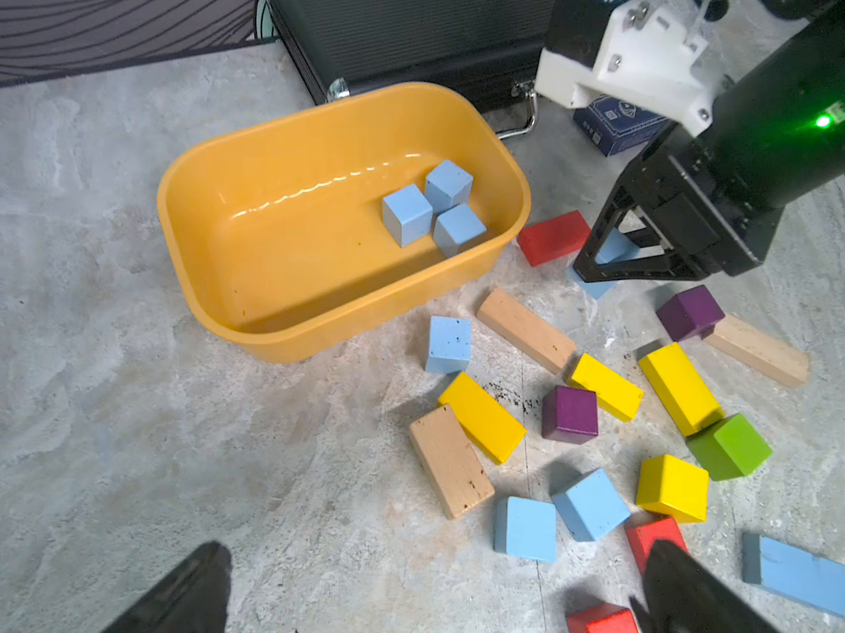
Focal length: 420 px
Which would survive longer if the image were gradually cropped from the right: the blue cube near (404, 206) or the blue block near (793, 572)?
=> The blue cube.
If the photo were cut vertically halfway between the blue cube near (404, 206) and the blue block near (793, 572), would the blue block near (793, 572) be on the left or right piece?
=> Right.
